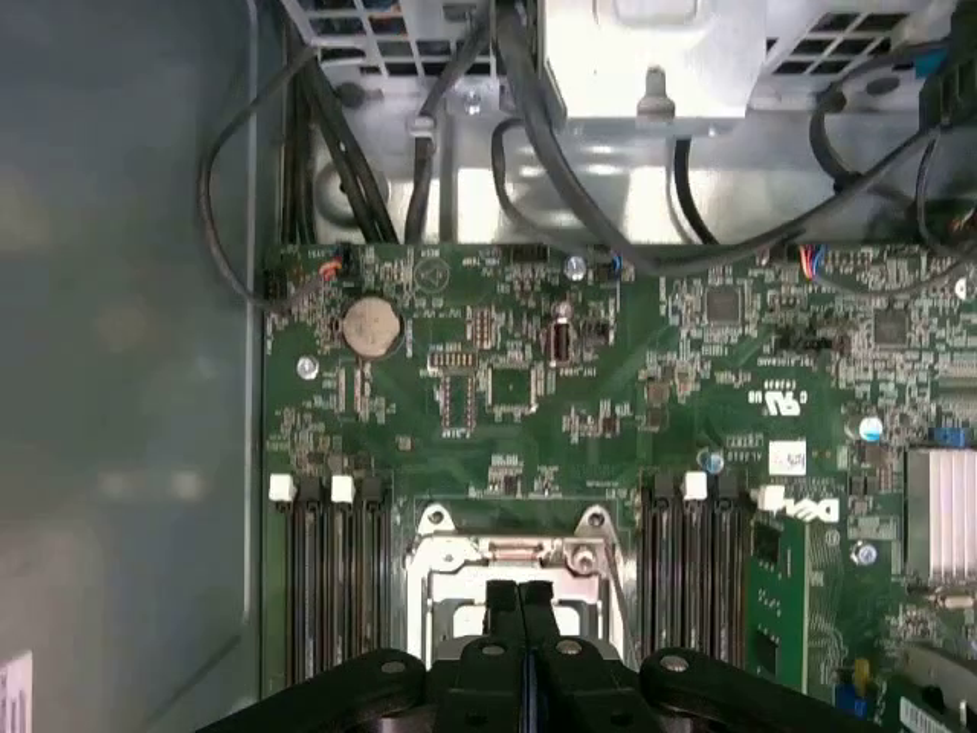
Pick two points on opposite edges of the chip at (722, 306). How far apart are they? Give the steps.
Actual size: about 1.3 cm
Edges: (722, 286), (722, 324)
Size in pixels = 324 - 286 = 38 px
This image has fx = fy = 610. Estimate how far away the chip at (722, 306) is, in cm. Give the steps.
Distance = focal length * actual size / size in pixels = 610 * 1.3 / 38 = 20.9 cm
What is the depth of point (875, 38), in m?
0.193
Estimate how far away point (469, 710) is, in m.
0.091
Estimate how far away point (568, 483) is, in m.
0.212
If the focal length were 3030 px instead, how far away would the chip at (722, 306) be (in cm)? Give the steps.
Distance = focal length * actual size / size in pixels = 3030 * 1.3 / 38 = 103.7 cm
